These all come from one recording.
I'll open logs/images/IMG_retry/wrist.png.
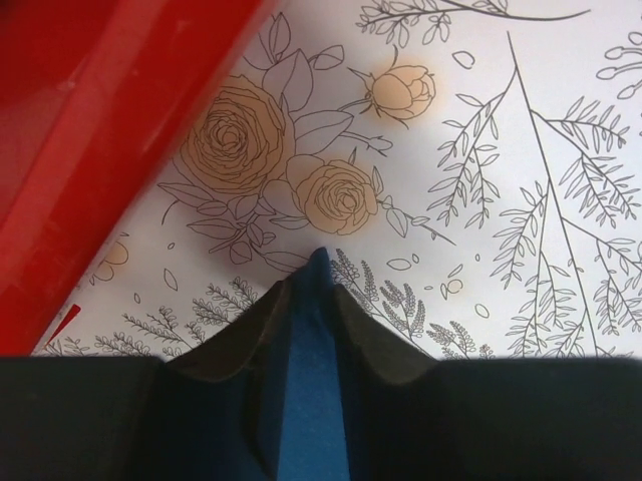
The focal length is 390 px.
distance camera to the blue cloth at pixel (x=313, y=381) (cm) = 16.9
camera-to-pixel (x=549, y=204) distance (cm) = 13.4
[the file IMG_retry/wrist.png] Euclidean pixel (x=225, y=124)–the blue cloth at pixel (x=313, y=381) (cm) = 11.0
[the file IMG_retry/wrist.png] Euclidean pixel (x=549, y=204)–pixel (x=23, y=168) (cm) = 18.3
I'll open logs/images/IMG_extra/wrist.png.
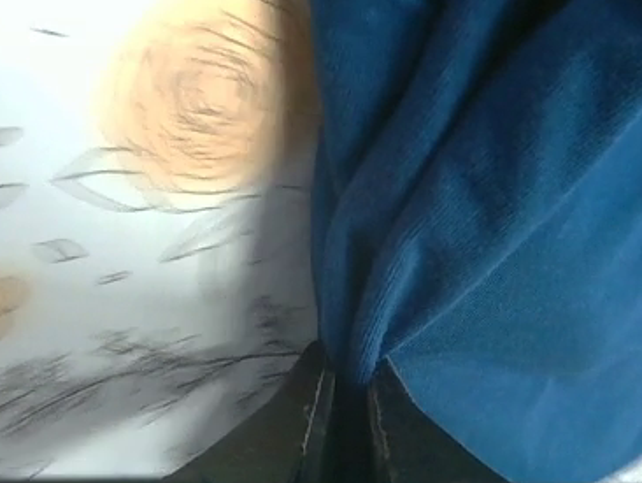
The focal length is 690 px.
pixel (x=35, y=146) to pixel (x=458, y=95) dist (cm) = 6.9
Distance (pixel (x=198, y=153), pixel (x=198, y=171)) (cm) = 0.3
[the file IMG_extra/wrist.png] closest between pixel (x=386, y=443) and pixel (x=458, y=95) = pixel (x=386, y=443)
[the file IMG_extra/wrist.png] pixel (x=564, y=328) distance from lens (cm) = 17.7
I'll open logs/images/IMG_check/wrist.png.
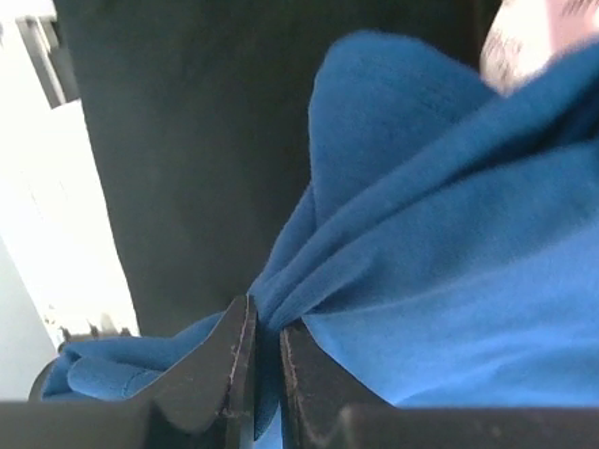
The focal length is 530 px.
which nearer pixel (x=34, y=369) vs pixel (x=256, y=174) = pixel (x=256, y=174)
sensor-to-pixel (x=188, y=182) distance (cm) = 27.3
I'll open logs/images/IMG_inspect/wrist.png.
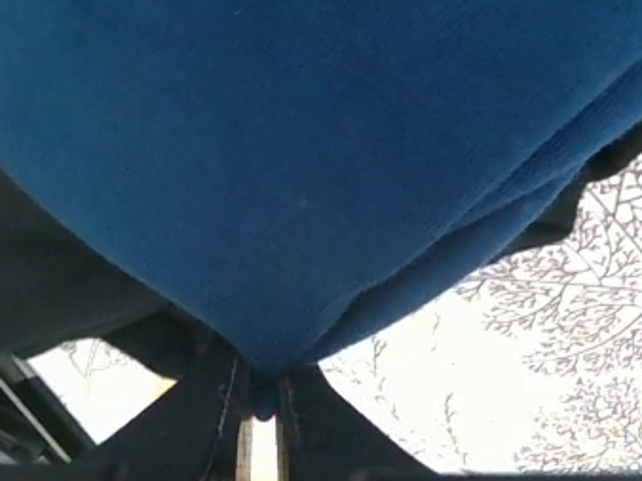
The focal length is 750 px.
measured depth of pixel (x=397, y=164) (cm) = 11.6
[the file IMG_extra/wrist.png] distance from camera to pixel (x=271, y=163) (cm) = 12.6
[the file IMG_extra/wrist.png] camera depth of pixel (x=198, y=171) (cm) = 11.8
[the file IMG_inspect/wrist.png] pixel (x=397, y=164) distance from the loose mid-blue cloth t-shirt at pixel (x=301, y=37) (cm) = 2.4
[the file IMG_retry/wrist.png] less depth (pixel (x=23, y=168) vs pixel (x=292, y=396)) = pixel (x=23, y=168)
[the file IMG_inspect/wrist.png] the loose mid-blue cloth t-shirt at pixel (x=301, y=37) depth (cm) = 11.3
